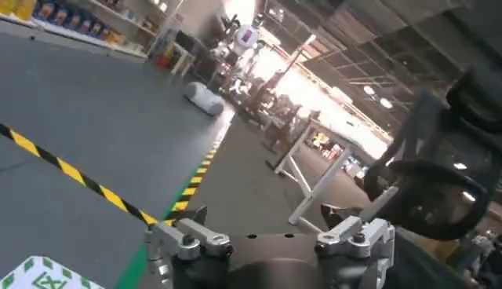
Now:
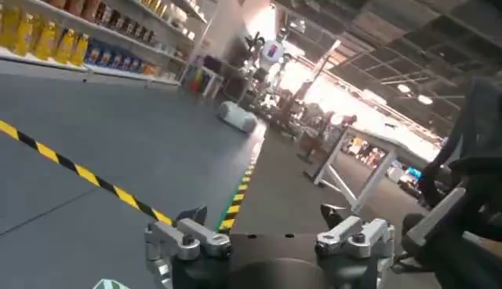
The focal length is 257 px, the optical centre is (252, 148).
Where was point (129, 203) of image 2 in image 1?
[75, 177]
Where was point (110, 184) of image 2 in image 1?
[54, 156]
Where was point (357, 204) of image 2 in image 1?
[311, 195]
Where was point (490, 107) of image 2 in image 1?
[432, 117]
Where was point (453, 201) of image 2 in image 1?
[387, 198]
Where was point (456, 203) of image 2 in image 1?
[390, 200]
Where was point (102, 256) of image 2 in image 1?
[34, 232]
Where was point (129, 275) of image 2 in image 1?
[64, 252]
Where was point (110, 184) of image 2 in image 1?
[53, 156]
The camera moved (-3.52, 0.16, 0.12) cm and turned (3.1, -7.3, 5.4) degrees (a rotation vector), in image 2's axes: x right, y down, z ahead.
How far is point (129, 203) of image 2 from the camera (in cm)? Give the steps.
Match in image 1: (75, 177)
Lens distortion: small
With the camera's turn undone = (75, 177) rotated by (-3.1, 7.3, -5.4) degrees = (122, 203)
Parallax in x = 122 - 129 = -7 px, too small to triangulate
Depth ≈ 95.7 cm
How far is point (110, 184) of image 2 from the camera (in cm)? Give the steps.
Match in image 1: (54, 156)
Lens distortion: small
With the camera's turn undone = (54, 156) rotated by (-3.1, 7.3, -5.4) degrees = (103, 184)
Parallax in x = 103 - 110 = -7 px, too small to triangulate
Depth ≈ 99.4 cm
